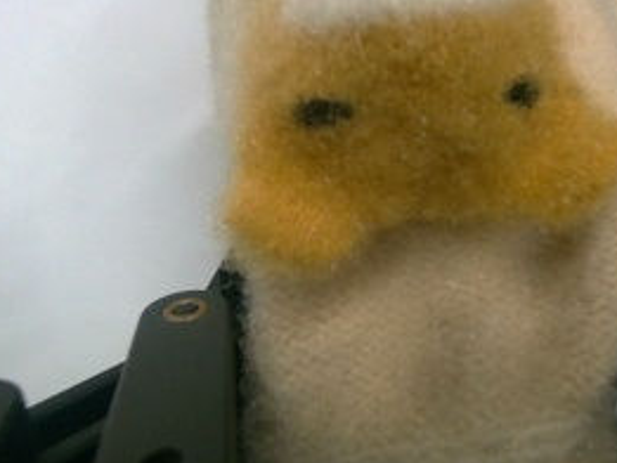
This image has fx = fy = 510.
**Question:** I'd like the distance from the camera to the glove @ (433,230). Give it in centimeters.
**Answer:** 6.6

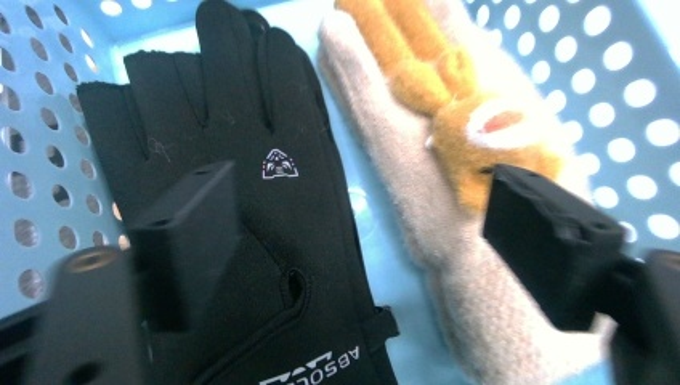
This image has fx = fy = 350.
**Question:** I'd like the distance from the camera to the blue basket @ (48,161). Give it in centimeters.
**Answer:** 12.3

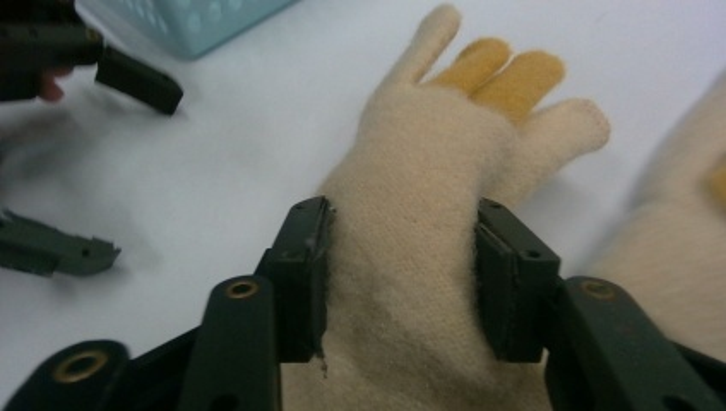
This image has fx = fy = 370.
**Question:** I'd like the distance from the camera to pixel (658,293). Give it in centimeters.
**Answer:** 12.3

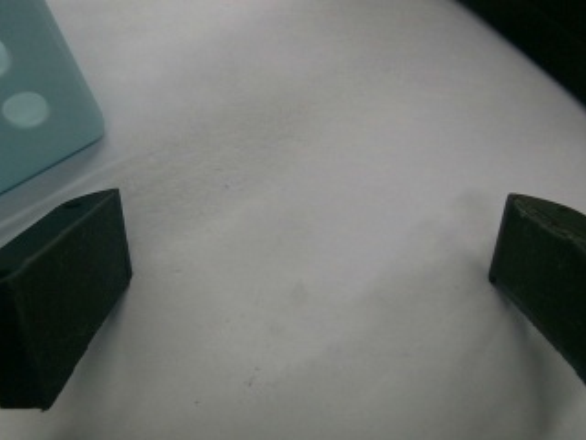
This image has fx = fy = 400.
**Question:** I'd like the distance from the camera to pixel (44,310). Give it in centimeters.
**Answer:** 6.1

